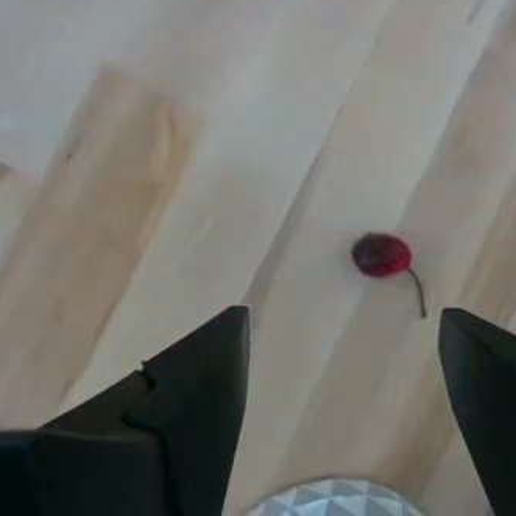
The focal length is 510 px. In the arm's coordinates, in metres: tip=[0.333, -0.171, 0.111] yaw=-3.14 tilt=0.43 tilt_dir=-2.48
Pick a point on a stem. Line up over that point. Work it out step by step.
Stem: at (421, 295)
Going straight down, the gripper lands at: (241, 266)
Offset right in the picture ~ 0.081 m
Offset up in the picture ~ -0.016 m
Picture right, in the arm's axes = (cos(yaw), sin(yaw)) = (cos(-3.14), sin(-3.14)) = (-1.000, -0.002)
Picture up, in the arm's axes = (-sin(yaw), cos(yaw)) = (0.002, -1.000)
Move = offset right * picture right + offset up * picture up = 0.081 * (-1.000, -0.002) + (-0.016) * (0.002, -1.000) = (-0.081, 0.016) m
Target = tip + move = (0.333, -0.171) + (-0.081, 0.016) = (0.252, -0.155) m
Length of the move = sqrt((-0.081)**2 + 0.016**2) = 0.083 m
Lined up before the move (within 0.02 m)? 0.083 >= 0.02, so no
